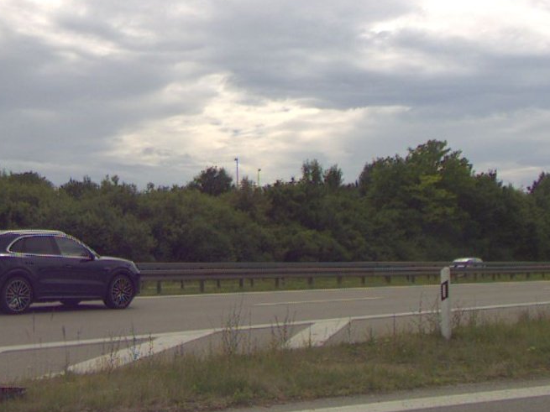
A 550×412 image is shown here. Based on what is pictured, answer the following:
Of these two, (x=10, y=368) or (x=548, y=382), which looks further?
(x=548, y=382)

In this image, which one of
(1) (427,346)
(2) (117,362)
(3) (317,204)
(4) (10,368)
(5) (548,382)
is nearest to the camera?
(4) (10,368)

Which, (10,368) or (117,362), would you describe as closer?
(10,368)

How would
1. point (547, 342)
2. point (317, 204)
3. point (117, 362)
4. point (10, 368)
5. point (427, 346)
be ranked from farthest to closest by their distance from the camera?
point (317, 204) > point (547, 342) > point (427, 346) > point (117, 362) > point (10, 368)

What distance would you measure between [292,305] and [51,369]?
1077 centimetres

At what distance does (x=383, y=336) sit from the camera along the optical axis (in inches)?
472

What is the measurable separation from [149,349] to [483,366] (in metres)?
3.63

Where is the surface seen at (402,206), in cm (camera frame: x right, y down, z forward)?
(1119, 8, 8147)

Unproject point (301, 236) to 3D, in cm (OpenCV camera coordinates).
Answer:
(171, 218, 6449)

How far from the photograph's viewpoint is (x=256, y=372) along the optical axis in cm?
857

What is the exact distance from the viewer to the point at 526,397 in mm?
8345

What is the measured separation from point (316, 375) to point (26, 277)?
9.53m

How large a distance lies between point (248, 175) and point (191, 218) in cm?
1541

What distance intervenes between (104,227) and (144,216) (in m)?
8.01

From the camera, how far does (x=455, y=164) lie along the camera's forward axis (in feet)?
282

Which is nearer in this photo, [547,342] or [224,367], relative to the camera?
[224,367]

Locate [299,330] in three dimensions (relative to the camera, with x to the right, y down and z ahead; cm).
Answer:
(33, 185, 1316)

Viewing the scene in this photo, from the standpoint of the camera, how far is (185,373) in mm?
7905

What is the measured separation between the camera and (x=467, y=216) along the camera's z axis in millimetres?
85694

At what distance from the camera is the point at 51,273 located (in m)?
16.9

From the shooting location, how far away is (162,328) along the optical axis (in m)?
12.9

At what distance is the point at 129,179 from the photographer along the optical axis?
58.1 meters

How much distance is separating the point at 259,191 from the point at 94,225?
22.9 m
